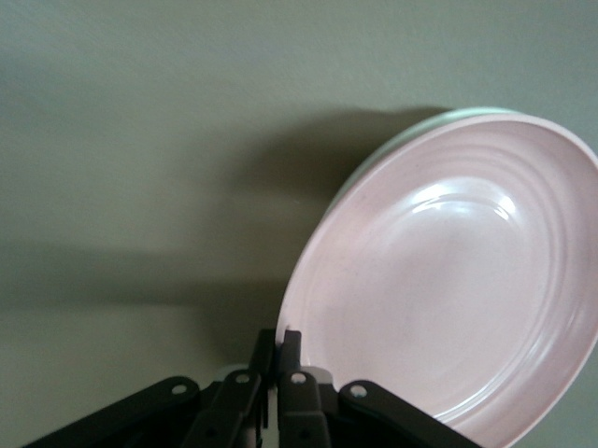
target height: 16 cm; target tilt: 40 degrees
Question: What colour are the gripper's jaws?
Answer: Black

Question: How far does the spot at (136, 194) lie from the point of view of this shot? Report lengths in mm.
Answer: 184 millimeters

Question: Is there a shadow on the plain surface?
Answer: Yes, a dark shadow falls across the surface.

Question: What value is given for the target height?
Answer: The target height is 16 cm.

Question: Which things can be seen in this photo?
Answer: A pink plate, a pale green dish behind it and a black gripper are in view above a plain surface.

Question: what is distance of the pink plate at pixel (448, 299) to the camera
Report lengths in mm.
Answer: 203 millimeters

